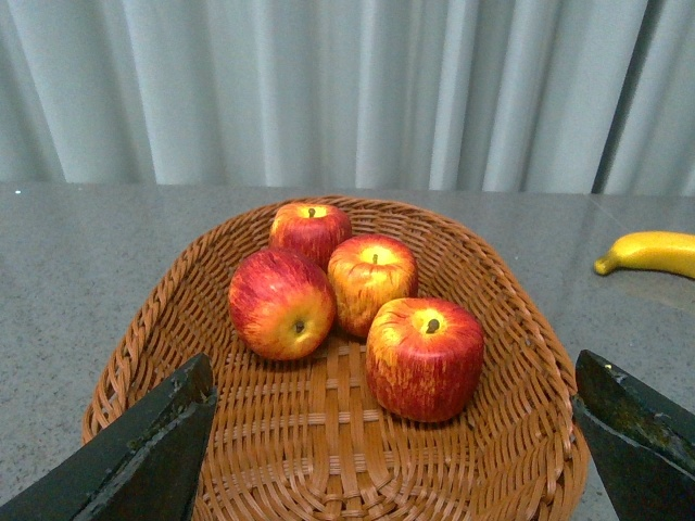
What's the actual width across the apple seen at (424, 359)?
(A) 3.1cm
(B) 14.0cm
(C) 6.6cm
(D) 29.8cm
(C) 6.6cm
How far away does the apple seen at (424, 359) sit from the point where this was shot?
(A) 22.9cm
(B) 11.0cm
(A) 22.9cm
